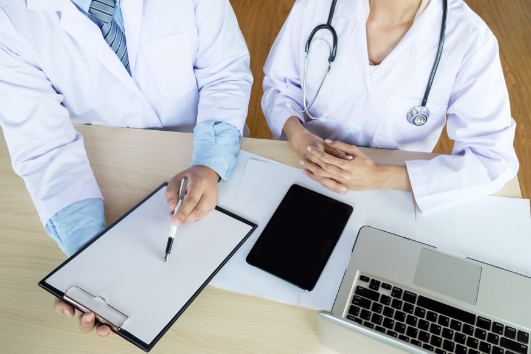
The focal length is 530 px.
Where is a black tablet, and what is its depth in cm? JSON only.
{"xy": [300, 236], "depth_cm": 91.9}
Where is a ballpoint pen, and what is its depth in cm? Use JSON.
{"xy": [173, 226], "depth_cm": 89.0}
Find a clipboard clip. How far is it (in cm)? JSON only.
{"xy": [95, 307], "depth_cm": 82.4}
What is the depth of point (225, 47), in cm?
112.6
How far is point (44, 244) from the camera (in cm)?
95.7
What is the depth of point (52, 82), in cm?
107.1
